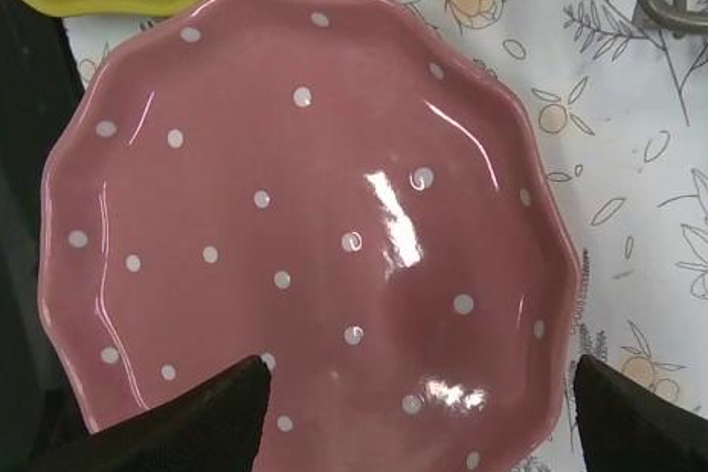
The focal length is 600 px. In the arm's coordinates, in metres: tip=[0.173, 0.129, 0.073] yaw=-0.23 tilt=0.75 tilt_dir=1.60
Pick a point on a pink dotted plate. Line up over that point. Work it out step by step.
Pink dotted plate: at (287, 179)
Spot straight below the gripper: (460, 324)
Gap right in the picture ≈ -0.061 m
Gap up in the picture ≈ 0.049 m
Picture right, in the arm's axes = (cos(yaw), sin(yaw)) = (cos(-0.23), sin(-0.23)) = (0.974, -0.228)
Picture up, in the arm's axes = (-sin(yaw), cos(yaw)) = (0.228, 0.974)
Move = gap right * picture right + gap up * picture up = -0.061 * (0.974, -0.228) + 0.049 * (0.228, 0.974) = (-0.048, 0.062) m
Target = tip + move = (0.173, 0.129) + (-0.048, 0.062) = (0.125, 0.191) m
Distance to move = sqrt((-0.048)^2 + 0.062^2) = 0.078 m
Lined up to begin with (within 0.02 m)? 0.078 >= 0.02, so no
